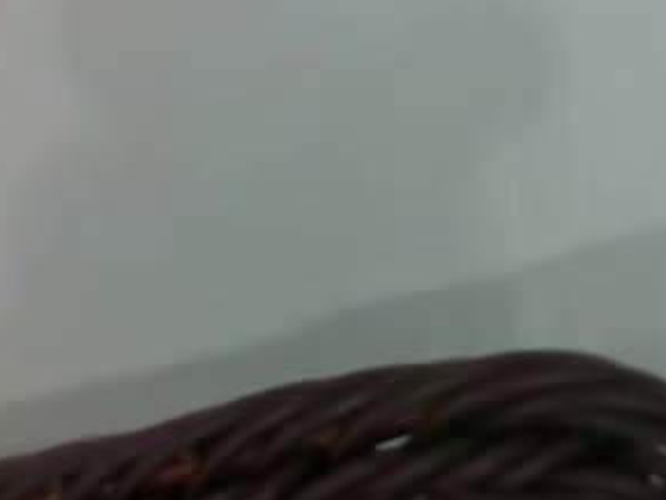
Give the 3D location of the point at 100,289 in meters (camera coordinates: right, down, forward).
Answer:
(-0.053, 0.009, 0.330)

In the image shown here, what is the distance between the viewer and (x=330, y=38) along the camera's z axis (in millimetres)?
318

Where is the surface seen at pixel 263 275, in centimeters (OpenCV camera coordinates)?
(-1.6, 0.6, 31.9)

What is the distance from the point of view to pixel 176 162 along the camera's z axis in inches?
12.87

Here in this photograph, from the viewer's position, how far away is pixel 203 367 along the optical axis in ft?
1.055

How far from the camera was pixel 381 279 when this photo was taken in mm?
311

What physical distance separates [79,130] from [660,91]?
13.4 centimetres

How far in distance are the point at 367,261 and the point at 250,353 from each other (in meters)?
0.034

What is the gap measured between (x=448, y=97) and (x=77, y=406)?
0.111 m

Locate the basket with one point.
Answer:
(425, 432)

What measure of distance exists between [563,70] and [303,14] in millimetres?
61

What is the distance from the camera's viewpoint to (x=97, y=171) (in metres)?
0.332

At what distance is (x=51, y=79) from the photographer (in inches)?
13.29

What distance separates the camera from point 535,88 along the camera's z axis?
303mm

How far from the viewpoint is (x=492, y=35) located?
30.7cm
